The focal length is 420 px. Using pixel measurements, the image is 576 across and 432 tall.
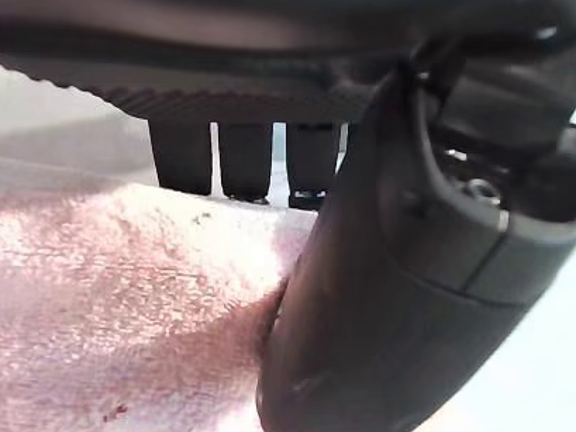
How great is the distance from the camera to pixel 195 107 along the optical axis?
8.2cm

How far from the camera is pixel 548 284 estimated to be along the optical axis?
2.13 inches

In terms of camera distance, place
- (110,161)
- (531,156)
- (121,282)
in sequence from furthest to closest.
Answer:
(110,161)
(121,282)
(531,156)

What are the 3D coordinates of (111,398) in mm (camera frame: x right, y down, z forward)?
(-40, 42, 95)

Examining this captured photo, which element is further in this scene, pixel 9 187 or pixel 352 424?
pixel 9 187

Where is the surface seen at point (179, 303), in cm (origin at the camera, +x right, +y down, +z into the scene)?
(-2.5, 2.0, 9.6)

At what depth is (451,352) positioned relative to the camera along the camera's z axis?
6.0 centimetres

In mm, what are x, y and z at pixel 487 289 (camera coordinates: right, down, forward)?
(25, 9, 53)

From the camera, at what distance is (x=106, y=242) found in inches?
3.74

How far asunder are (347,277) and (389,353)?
0.013 meters

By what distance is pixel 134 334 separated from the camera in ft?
0.310

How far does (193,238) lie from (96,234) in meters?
0.021

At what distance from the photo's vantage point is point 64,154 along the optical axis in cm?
17.4

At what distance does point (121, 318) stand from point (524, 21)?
3.55 inches

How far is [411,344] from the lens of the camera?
60 mm

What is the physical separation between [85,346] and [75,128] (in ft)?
0.369

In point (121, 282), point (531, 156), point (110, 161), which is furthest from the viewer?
point (110, 161)

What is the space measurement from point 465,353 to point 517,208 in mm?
22

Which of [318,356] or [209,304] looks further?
[209,304]

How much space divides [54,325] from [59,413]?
0.068 ft

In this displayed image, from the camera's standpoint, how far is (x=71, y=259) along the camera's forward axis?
9.5 centimetres

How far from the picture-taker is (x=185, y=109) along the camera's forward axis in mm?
82

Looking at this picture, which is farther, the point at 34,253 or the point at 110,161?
the point at 110,161
